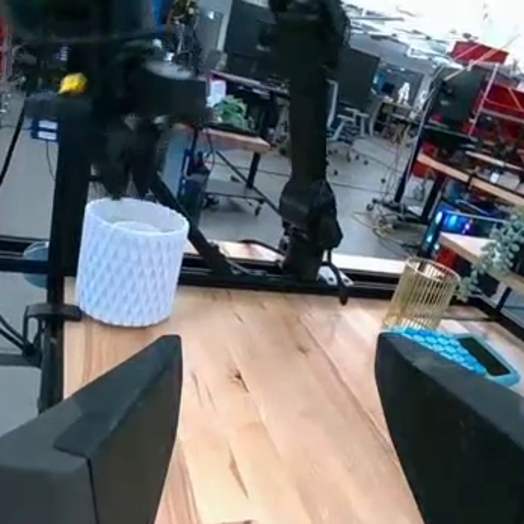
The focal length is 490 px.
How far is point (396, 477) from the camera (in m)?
0.449
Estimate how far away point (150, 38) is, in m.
0.441
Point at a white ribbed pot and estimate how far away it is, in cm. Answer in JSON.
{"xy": [132, 233], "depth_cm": 51.5}
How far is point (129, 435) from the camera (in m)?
0.066
